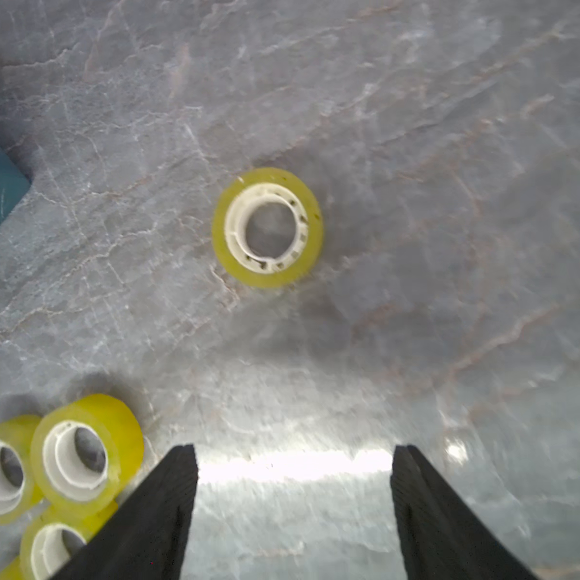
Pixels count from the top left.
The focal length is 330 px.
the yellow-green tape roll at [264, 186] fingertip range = 10 cm
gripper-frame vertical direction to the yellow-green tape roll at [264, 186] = up
